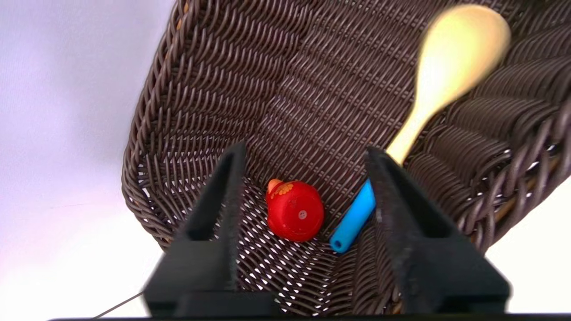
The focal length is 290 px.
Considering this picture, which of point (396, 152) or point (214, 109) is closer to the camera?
point (396, 152)

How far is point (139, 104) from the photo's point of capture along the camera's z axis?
198 mm

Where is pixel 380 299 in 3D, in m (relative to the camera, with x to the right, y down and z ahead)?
(0.046, 0.066, 0.137)

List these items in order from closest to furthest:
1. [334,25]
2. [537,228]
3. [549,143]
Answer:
1. [549,143]
2. [537,228]
3. [334,25]

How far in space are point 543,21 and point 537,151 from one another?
3.78 inches

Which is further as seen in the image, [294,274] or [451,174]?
[294,274]

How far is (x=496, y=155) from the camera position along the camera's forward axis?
0.384ft

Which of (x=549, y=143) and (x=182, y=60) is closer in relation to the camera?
(x=549, y=143)

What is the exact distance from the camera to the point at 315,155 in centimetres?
24.5

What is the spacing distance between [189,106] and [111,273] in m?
0.23

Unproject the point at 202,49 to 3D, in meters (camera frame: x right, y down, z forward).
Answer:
(-0.055, -0.076, 0.191)

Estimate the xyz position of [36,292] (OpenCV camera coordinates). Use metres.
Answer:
(-0.227, 0.119, 0.260)

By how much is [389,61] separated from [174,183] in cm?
19.2

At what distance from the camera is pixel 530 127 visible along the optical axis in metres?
0.11

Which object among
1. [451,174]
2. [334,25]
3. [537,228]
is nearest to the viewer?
[451,174]

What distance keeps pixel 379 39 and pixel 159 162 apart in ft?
0.64

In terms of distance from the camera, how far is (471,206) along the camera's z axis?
113 mm

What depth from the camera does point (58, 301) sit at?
29.0cm

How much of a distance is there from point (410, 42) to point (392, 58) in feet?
0.05

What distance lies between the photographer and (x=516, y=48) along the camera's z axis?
0.517 ft

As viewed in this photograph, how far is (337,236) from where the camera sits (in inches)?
8.53

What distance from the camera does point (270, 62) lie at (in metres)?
0.24

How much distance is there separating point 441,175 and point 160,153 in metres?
0.20
